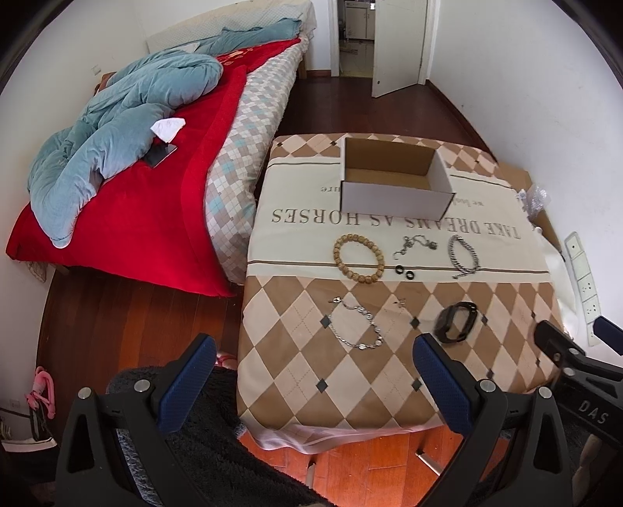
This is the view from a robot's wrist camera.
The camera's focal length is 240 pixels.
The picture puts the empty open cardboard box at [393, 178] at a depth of 0.422 m.
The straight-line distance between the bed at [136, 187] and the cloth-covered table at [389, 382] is 0.586 m.
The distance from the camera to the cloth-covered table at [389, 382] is 0.263 m.
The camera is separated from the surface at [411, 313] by 0.303 m.
